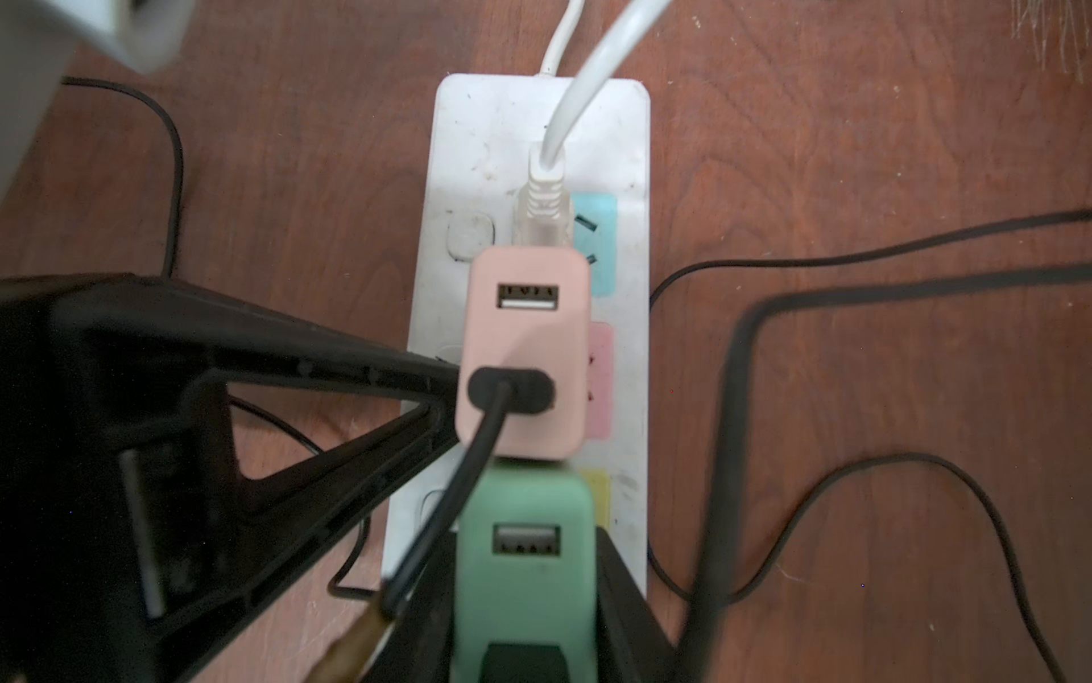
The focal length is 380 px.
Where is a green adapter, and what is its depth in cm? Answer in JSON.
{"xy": [517, 570], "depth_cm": 6.9}
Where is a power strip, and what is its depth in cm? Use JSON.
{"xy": [491, 117], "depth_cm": 13.6}
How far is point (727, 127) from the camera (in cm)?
16.2
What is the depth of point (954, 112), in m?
0.159
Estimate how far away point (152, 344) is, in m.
0.062
